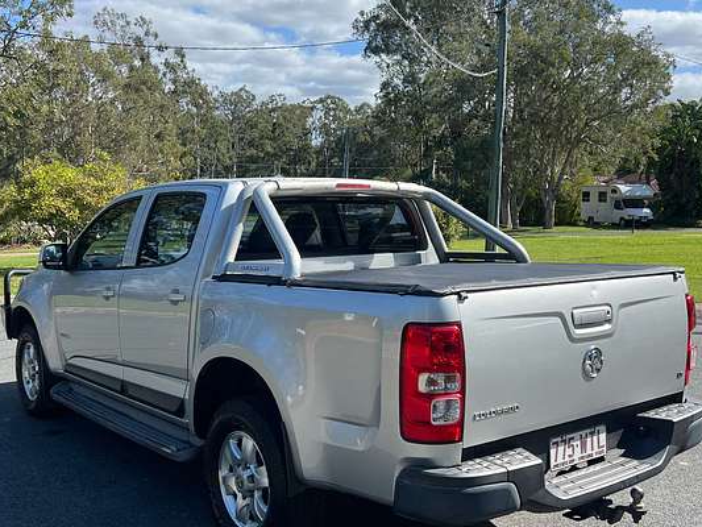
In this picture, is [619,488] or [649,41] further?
[649,41]

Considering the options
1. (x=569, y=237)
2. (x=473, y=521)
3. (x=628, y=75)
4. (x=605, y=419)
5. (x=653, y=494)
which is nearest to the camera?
(x=473, y=521)

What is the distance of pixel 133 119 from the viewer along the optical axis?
53.3 metres

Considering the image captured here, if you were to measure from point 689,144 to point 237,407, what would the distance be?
60.7 metres

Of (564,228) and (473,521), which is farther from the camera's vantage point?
(564,228)

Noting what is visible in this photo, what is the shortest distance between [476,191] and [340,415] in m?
52.7

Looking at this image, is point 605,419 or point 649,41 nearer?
point 605,419

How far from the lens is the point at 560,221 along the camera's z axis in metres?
64.2

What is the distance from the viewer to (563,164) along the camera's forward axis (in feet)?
168

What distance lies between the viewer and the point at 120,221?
5.52 meters

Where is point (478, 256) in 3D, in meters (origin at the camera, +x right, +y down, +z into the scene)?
(0.96, -0.05, 5.76)

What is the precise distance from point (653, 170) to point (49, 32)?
169 ft

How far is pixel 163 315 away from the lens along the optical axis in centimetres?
459

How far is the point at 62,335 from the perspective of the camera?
19.6 ft

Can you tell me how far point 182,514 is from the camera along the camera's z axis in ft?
14.8

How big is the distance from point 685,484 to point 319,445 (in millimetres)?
2772

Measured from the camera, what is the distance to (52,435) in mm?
6090

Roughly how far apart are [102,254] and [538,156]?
4748cm

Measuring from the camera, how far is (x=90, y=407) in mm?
5386

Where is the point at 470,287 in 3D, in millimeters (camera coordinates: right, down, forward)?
(496, 101, 3156)

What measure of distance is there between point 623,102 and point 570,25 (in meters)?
5.62

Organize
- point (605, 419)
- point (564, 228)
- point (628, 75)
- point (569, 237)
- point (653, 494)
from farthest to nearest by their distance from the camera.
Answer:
1. point (564, 228)
2. point (628, 75)
3. point (569, 237)
4. point (653, 494)
5. point (605, 419)

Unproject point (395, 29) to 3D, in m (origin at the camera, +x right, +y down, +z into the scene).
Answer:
(3.00, -15.65, 51.04)
